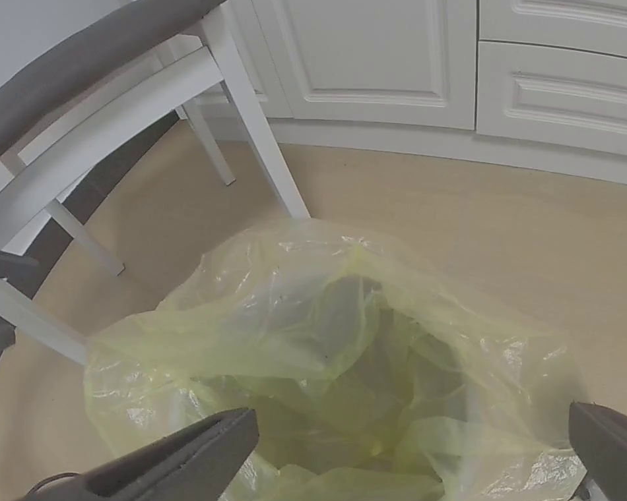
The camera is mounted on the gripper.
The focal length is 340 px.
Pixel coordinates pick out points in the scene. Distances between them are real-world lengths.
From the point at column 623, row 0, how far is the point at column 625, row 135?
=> 23.4 centimetres.
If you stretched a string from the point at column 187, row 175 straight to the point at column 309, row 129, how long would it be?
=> 36.9 centimetres.
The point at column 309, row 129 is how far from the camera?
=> 77.5 centimetres.
